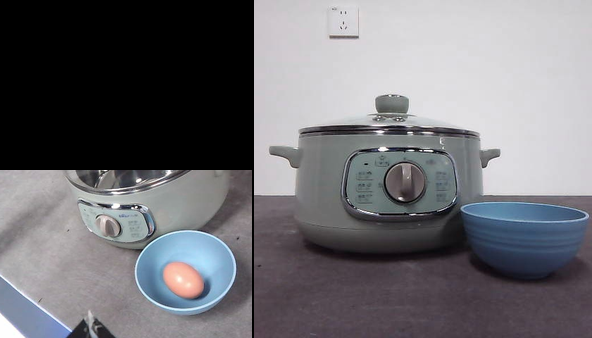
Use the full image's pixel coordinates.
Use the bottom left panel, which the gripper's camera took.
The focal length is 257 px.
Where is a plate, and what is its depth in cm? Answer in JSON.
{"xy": [215, 255], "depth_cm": 34.3}
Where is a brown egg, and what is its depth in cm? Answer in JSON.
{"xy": [183, 280], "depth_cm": 33.4}
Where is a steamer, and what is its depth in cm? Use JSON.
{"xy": [155, 193], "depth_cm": 31.2}
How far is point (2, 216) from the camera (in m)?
0.622
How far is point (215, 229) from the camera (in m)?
0.404
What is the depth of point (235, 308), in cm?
33.2
